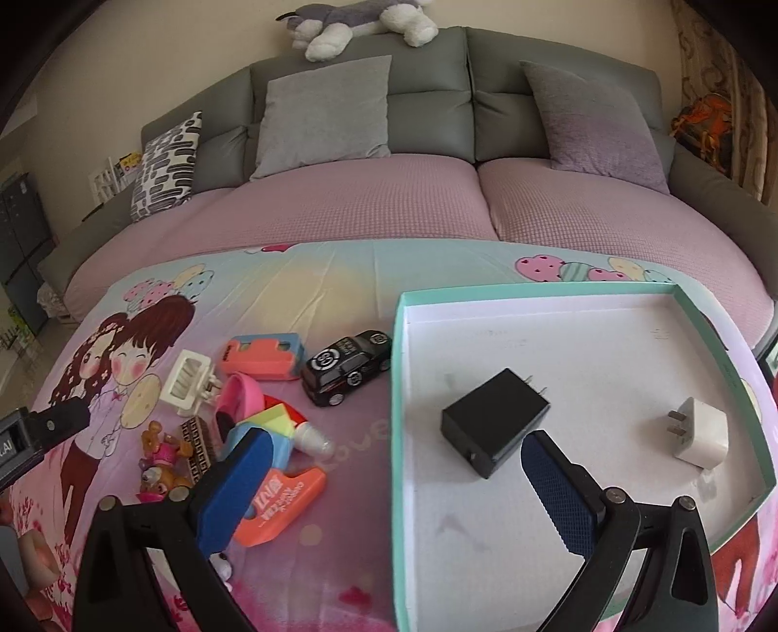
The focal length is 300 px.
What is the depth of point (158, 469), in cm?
14.0
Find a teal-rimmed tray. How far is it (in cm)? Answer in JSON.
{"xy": [396, 389], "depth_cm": 17.1}
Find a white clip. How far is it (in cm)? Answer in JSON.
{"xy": [187, 382], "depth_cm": 20.2}
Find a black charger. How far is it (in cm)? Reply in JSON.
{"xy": [493, 420], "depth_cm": 14.7}
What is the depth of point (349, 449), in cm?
17.9
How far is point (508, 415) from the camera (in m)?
0.148
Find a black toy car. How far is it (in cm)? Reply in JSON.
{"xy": [348, 364], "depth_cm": 19.6}
